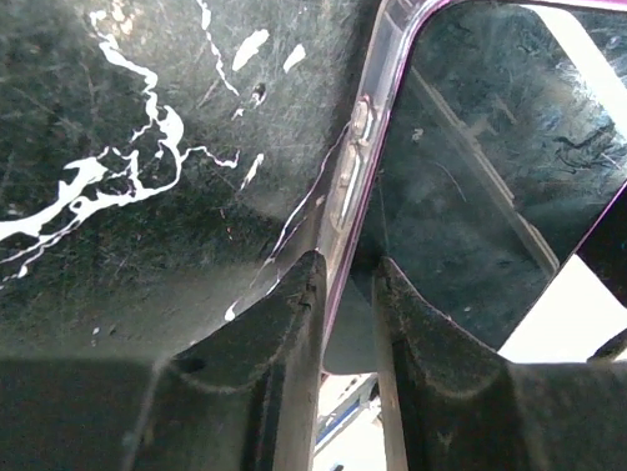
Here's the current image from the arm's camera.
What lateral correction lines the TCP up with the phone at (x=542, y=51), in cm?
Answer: Right by 3.8 cm
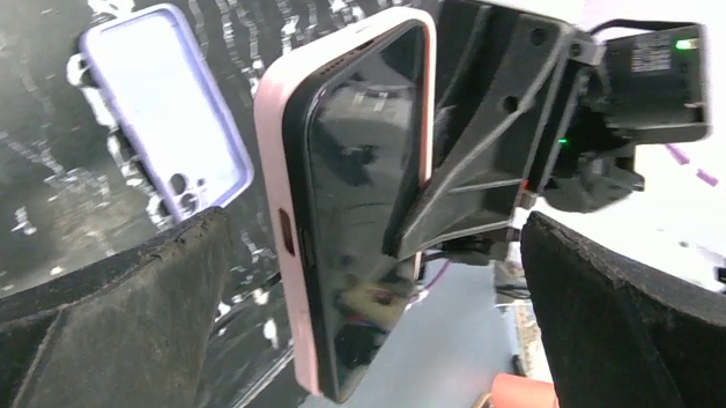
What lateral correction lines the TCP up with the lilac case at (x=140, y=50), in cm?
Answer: Left by 16.3 cm
